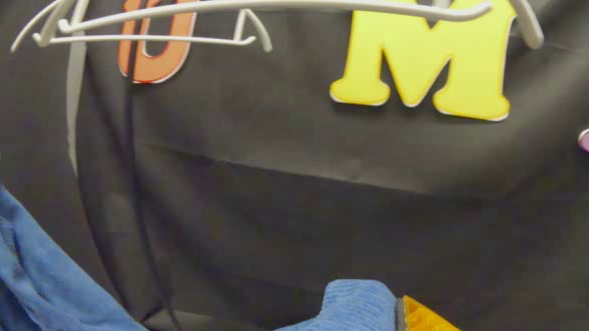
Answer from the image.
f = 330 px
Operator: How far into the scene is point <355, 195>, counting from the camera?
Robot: 25.4 inches
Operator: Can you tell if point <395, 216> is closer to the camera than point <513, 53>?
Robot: no
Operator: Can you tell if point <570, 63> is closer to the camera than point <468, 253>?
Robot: yes
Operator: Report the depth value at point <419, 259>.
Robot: 24.7 inches
